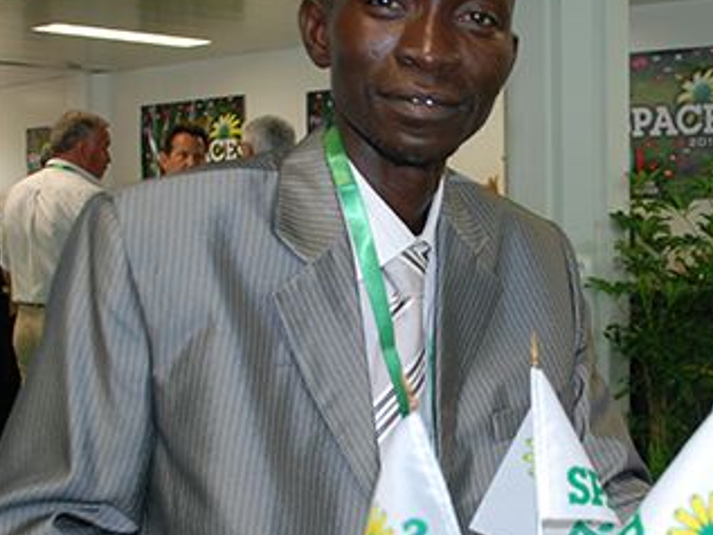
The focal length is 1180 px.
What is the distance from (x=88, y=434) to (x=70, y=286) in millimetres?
145

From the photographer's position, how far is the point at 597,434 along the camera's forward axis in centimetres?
135

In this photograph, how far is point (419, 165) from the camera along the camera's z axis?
4.08 feet

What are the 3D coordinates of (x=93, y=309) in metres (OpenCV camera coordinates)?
(-0.24, 0.04, 1.14)

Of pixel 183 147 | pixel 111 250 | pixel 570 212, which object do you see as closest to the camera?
pixel 111 250

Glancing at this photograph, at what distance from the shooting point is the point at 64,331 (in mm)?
1145

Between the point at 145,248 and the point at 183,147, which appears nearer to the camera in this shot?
the point at 145,248

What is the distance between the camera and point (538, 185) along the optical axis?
13.9ft

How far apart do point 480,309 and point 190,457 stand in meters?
0.36

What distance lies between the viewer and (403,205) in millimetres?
1281

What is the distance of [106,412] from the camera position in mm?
1124

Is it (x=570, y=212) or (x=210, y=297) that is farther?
(x=570, y=212)

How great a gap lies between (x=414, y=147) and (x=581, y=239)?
317cm

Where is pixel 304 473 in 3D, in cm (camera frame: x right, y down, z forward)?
(-5, 20, 113)

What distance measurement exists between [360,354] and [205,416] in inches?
6.2

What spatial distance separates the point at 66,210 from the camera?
218 inches

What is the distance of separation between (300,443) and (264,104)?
8.24 meters

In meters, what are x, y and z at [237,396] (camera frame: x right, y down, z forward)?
(-0.11, 0.12, 1.14)

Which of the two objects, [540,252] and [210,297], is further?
[540,252]

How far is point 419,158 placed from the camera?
4.00 feet

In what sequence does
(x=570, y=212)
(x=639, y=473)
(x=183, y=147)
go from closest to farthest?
(x=639, y=473)
(x=570, y=212)
(x=183, y=147)

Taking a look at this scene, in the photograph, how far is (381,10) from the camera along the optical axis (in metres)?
1.18

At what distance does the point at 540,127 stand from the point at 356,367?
3197 mm
